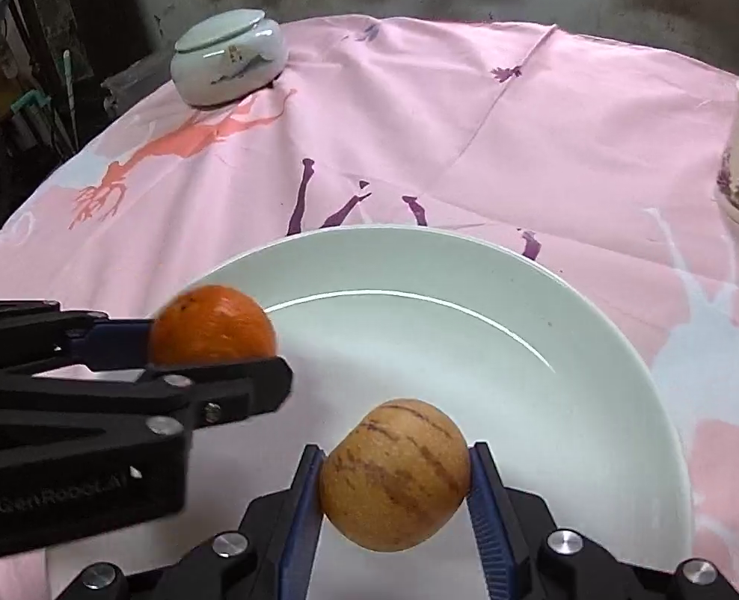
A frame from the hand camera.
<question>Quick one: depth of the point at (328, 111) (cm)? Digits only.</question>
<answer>38</answer>
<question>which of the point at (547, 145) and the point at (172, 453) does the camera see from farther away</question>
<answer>point at (547, 145)</answer>
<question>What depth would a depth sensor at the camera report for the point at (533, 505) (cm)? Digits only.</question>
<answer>8</answer>
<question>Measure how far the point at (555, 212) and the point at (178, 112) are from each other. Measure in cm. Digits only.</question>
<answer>44</answer>
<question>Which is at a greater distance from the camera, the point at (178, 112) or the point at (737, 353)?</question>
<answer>point at (178, 112)</answer>
